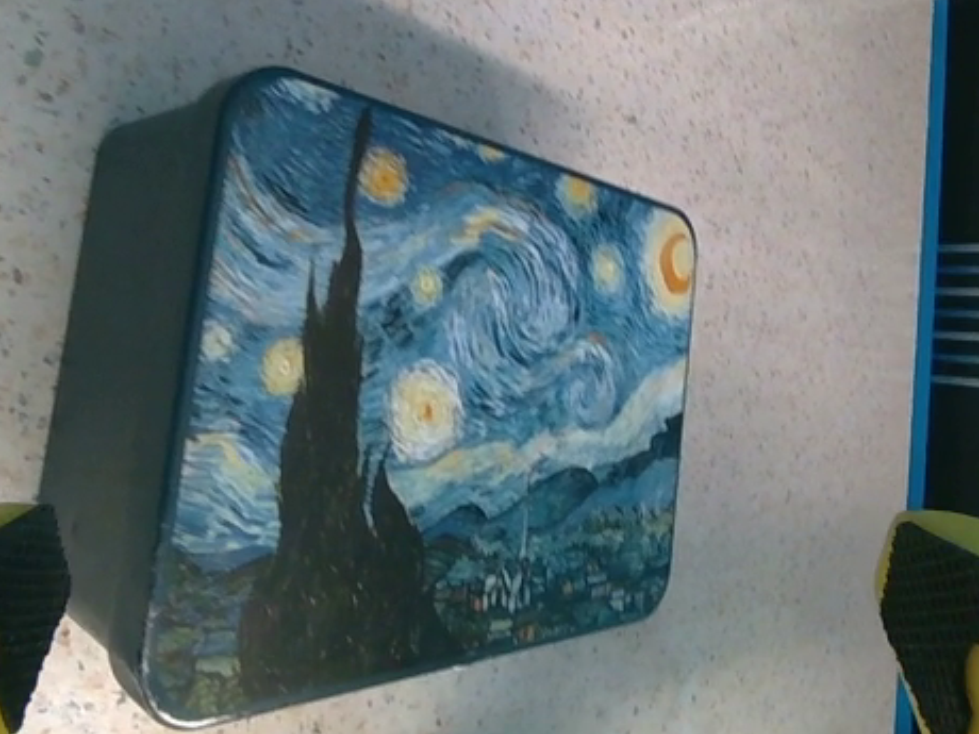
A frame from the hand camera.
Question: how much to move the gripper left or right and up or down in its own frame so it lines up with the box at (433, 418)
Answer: Left by 8 mm, then down by 51 mm

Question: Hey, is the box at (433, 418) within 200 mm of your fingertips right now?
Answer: Yes

